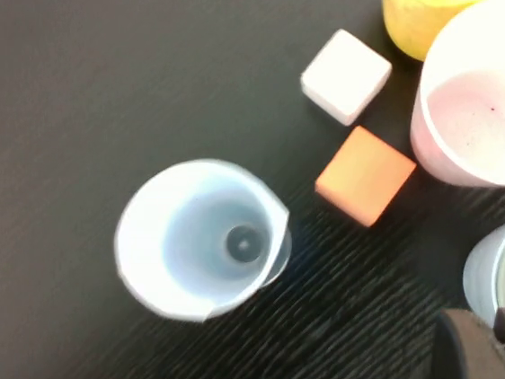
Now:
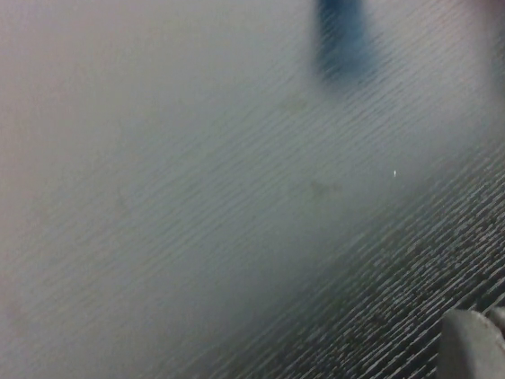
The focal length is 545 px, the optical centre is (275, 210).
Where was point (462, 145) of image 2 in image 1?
out of view
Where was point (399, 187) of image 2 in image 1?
out of view
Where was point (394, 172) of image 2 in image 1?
out of view
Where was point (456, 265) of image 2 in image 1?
out of view
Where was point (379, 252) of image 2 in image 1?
out of view
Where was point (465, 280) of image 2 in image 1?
out of view
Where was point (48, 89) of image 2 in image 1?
out of view
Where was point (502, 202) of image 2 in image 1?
out of view
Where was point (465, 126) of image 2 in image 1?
out of view
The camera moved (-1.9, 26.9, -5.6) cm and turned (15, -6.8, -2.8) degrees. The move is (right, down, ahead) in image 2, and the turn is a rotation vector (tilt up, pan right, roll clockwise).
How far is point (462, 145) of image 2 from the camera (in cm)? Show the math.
In image 1: out of view, so can't triangulate
Depth ≈ 30.0 cm
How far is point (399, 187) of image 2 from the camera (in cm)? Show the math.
In image 1: out of view, so can't triangulate
Depth ≈ 29.5 cm
